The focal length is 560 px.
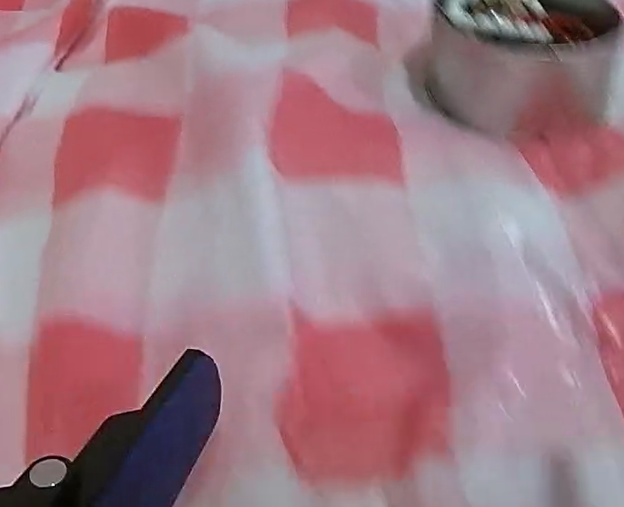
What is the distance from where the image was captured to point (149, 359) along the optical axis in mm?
168

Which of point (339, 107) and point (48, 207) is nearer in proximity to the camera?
point (48, 207)

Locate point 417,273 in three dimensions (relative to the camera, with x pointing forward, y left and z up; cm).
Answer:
(18.1, -3.4, -0.7)

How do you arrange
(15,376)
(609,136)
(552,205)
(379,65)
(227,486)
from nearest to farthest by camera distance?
(227,486), (15,376), (552,205), (609,136), (379,65)

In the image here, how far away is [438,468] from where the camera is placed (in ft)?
0.458

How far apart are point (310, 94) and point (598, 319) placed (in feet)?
0.470

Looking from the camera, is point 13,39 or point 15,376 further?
point 13,39

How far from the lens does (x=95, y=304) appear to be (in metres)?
0.179

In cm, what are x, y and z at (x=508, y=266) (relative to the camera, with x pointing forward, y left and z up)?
(18.1, -6.6, -0.5)

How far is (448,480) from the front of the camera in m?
0.138

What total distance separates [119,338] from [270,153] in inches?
3.29

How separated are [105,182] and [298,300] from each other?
9.7 centimetres

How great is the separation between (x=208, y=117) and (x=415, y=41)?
13.6cm

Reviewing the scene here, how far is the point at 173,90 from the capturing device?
0.817 feet

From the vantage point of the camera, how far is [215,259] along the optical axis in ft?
0.601

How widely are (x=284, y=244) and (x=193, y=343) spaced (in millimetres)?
43

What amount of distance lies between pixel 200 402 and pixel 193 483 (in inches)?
1.92

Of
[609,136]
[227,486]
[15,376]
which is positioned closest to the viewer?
[227,486]

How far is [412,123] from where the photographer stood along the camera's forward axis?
0.780 ft

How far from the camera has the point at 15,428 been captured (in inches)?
6.37

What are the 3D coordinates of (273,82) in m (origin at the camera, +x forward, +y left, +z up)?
(0.219, 0.017, 0.068)

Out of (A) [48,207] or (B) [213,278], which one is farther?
(A) [48,207]

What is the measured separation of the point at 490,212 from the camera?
19.7 cm
